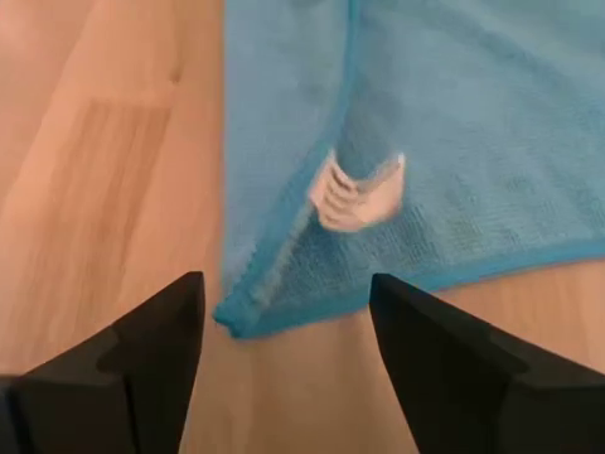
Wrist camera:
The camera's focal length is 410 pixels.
Question: The light blue towel at <499, 87>: nearer than 5 centimetres to the end effector's fingertips? Return a boolean.
Answer: false

Question: What's the left-right, up-down, front-back correction to get the jaws on the white care label at <356, 203> in cm?
Answer: 2.0 right; 1.9 up; 2.4 forward

